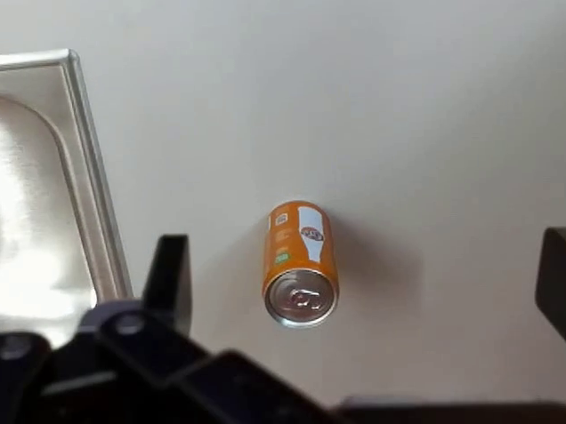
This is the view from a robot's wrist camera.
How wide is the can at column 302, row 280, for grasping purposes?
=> Just about 5.3 centimeters.
